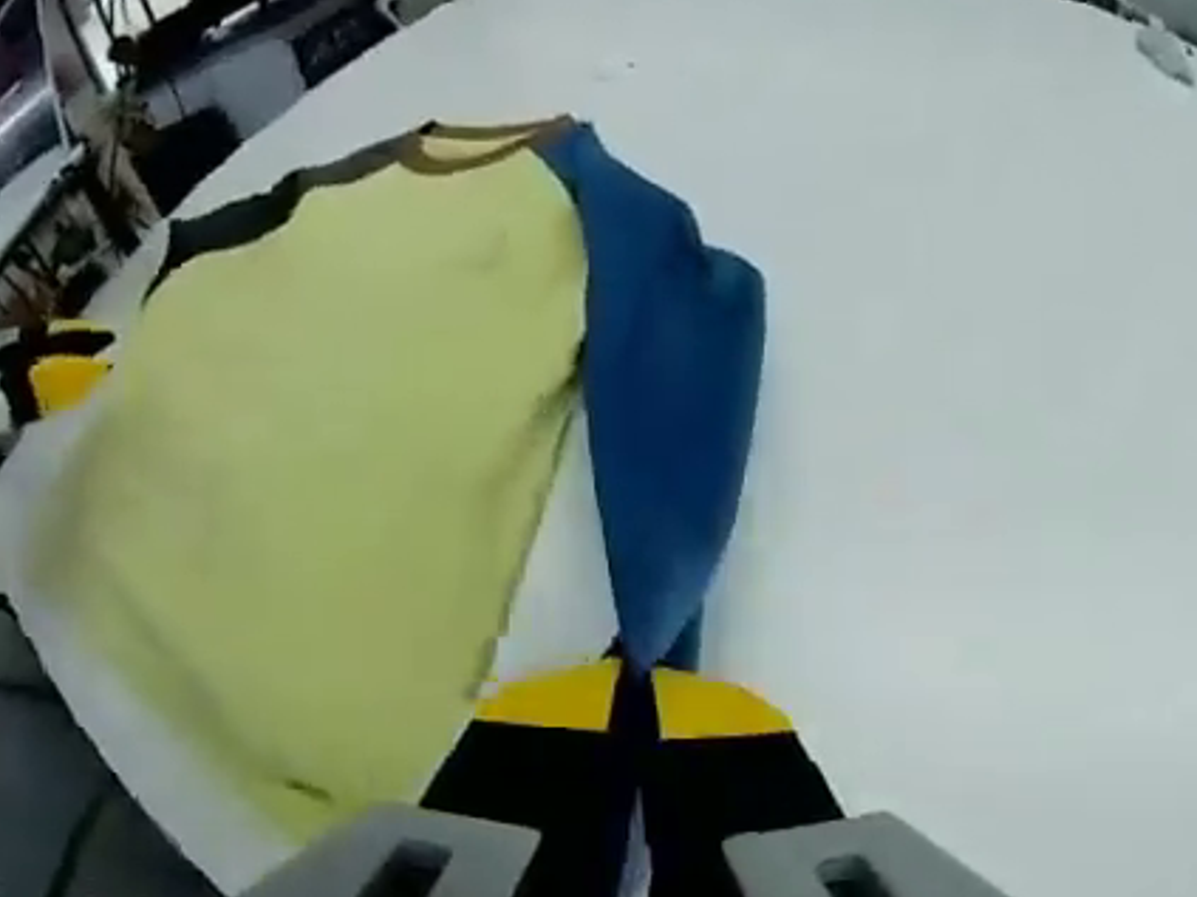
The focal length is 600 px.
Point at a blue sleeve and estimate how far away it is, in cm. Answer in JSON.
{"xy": [674, 343], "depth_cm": 21.4}
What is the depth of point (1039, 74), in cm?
39.0
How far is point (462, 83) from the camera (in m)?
0.507
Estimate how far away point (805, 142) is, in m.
0.335
